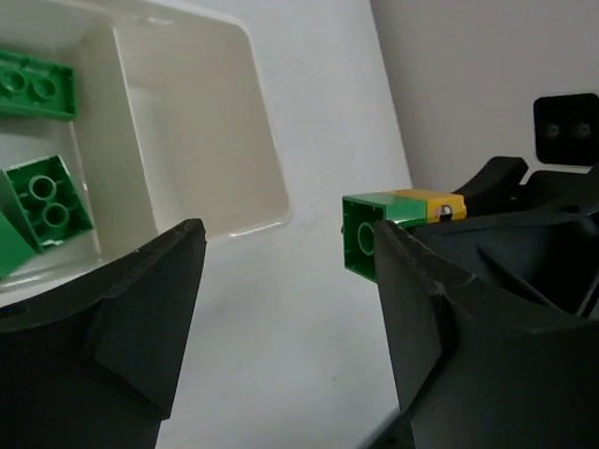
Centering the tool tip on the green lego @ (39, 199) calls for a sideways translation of 137 millimetres to the left.
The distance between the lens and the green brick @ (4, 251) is 208 millimetres.
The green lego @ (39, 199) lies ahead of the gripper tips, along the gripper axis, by 58 millimetres.
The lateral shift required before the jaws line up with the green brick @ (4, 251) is 138 millimetres to the left.
